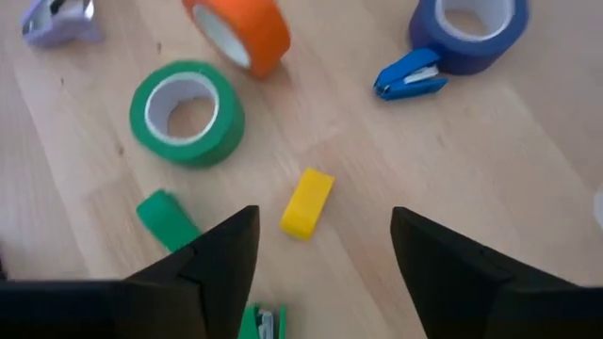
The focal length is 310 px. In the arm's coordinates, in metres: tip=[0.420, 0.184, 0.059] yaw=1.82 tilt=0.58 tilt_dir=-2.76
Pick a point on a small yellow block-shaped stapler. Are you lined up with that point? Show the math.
Small yellow block-shaped stapler: pixel (307, 202)
Where the gripper would land: (330, 227)
Error right in the image ~ -0.012 m
Error up in the image ~ 0.012 m
Image right, in the arm's axes = (cos(yaw), sin(yaw)) = (cos(1.82), sin(1.82)) = (-0.247, 0.969)
Image up, in the arm's axes = (-sin(yaw), cos(yaw)) = (-0.969, -0.247)
Move = error right * image right + error up * image up = -0.012 * (-0.247, 0.969) + 0.012 * (-0.969, -0.247) = (-0.009, -0.015) m
Goal = tip + move = (0.420, 0.184) + (-0.009, -0.015) = (0.411, 0.169) m
Distance to move = sqrt((-0.009)**2 + (-0.015)**2) = 0.017 m
Lined up (within 0.02 m)? 0.017 < 0.02, so yes
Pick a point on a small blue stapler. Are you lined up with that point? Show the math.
Small blue stapler: pixel (412, 75)
Where the gripper would land: (330, 227)
Error right in the image ~ 0.050 m
Error up in the image ~ 0.087 m
Image right, in the arm's axes = (cos(yaw), sin(yaw)) = (cos(1.82), sin(1.82)) = (-0.247, 0.969)
Image up, in the arm's axes = (-sin(yaw), cos(yaw)) = (-0.969, -0.247)
Move = error right * image right + error up * image up = 0.050 * (-0.247, 0.969) + 0.087 * (-0.969, -0.247) = (-0.097, 0.027) m
Goal = tip + move = (0.420, 0.184) + (-0.097, 0.027) = (0.323, 0.211) m
Distance to move = sqrt((-0.097)**2 + 0.027**2) = 0.101 m
Lined up (within 0.02 m)? 0.101 >= 0.02, so no
